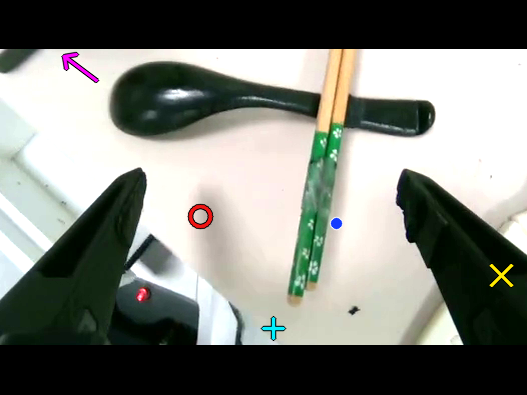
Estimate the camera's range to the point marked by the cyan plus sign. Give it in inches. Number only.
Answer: 6.5
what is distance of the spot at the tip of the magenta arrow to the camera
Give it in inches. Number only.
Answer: 7.2
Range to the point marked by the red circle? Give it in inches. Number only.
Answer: 6.7
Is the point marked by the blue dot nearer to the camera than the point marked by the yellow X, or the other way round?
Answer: point marked by the yellow X
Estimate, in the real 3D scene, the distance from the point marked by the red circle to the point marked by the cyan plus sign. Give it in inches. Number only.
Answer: 2.7
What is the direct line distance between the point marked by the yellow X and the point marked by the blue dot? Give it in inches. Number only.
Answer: 3.7
